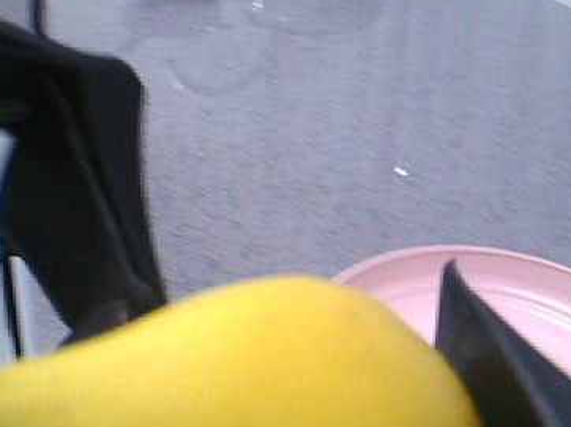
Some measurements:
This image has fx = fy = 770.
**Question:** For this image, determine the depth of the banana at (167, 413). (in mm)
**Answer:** Around 83mm.

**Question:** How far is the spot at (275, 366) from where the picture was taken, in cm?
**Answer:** Around 8.3cm.

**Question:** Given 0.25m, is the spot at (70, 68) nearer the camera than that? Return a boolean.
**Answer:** True

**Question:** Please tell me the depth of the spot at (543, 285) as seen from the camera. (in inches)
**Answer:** Around 17.7in.

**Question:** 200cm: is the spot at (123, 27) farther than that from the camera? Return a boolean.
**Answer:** False

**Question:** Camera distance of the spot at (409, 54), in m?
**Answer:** Around 0.780m.

